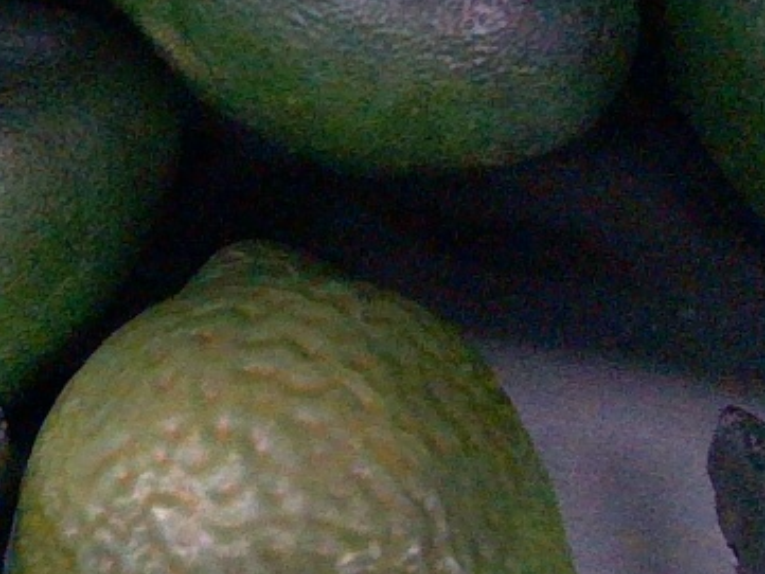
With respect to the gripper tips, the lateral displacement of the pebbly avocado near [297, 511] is 0.6 centimetres to the left.
